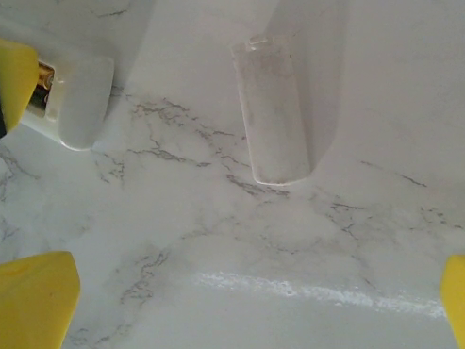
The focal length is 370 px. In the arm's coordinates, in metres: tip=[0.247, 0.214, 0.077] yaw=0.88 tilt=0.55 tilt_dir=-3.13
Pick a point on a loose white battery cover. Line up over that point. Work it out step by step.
Loose white battery cover: at (272, 112)
Spot straight below the gripper: (319, 213)
Gap right in the picture ≈ -0.018 m
Gap up in the picture ≈ 0.042 m
Picture right, in the arm's axes = (cos(yaw), sin(yaw)) = (cos(0.88), sin(0.88)) = (0.637, 0.771)
Picture up, in the arm's axes = (-sin(yaw), cos(yaw)) = (-0.771, 0.637)
Move = gap right × picture right + gap up × picture up = -0.018 × (0.637, 0.771) + 0.042 × (-0.771, 0.637) = (-0.044, 0.013) m
New position = tip + move = (0.247, 0.214) + (-0.044, 0.013) = (0.203, 0.227) m
Distance to move = √((-0.044)² + 0.013²) = 0.046 m
Lined up before the move (within 0.02 m)? 0.046 ≥ 0.02, so no
